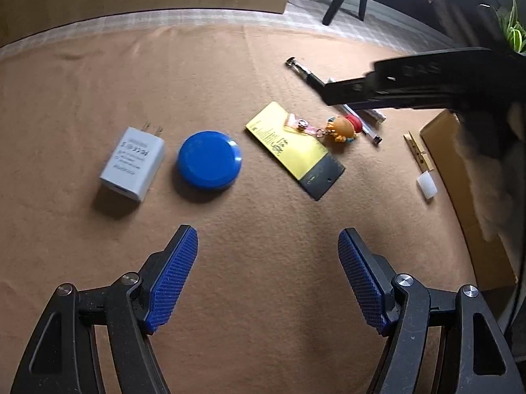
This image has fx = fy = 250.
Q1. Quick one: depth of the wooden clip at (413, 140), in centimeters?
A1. 27.3 centimeters

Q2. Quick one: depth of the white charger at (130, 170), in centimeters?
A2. 15.2 centimeters

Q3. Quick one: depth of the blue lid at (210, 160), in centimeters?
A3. 18.4 centimeters

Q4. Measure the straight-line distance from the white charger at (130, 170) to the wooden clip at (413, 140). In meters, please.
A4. 0.305 meters

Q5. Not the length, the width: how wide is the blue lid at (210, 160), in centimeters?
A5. 4.9 centimeters

